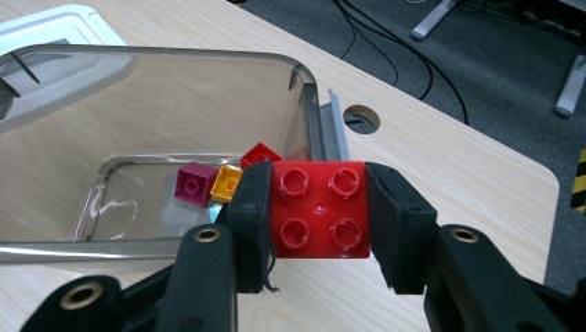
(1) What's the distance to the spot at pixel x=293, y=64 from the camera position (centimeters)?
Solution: 24.5 centimeters.
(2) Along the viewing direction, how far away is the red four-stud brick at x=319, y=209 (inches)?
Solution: 3.8 inches.
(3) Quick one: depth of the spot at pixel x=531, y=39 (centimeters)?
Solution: 169.9 centimeters.
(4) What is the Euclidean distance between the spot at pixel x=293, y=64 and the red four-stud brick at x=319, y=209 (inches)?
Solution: 7.0 inches.
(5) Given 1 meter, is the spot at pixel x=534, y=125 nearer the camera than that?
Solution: No.
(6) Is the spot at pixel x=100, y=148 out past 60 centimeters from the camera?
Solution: No.
